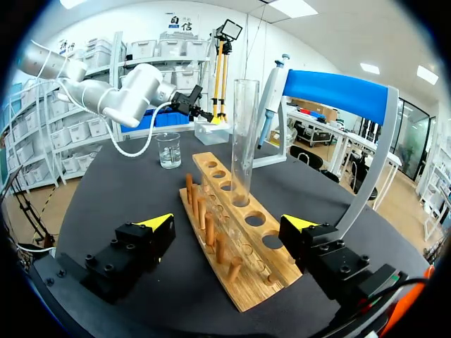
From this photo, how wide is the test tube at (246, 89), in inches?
0.8 inches

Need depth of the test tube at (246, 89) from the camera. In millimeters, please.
103 millimeters

